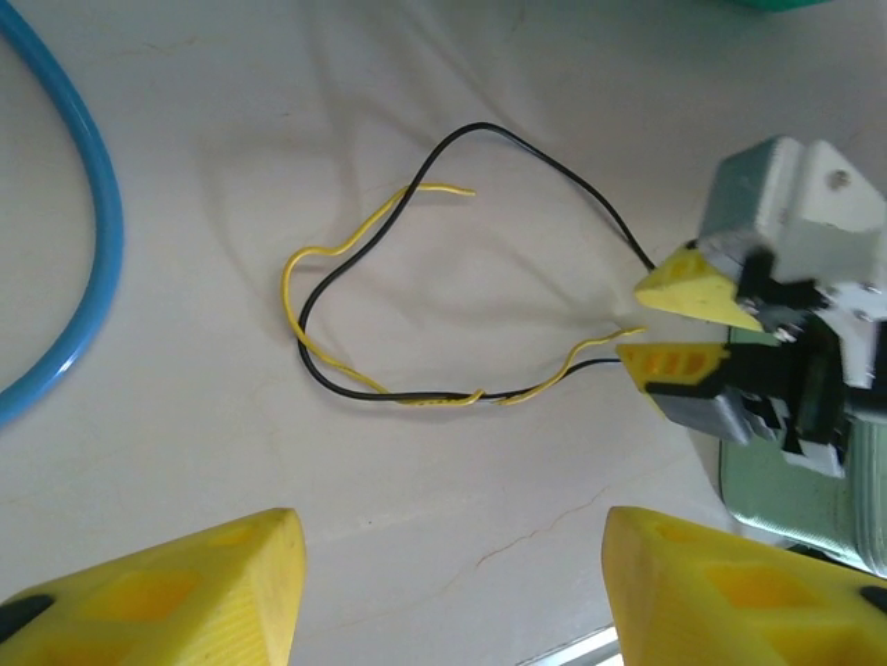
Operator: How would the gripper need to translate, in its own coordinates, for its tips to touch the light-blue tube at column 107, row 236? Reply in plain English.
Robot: 0.123 m left, 0.019 m up and 0.119 m forward, gripper frame.
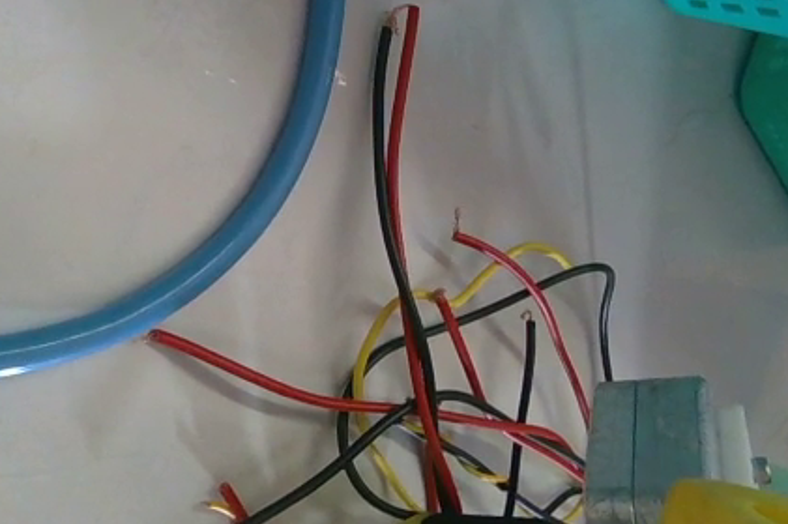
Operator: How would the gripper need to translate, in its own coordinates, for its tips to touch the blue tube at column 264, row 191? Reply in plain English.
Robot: 0.012 m left, 0.004 m up and 0.104 m forward, gripper frame.
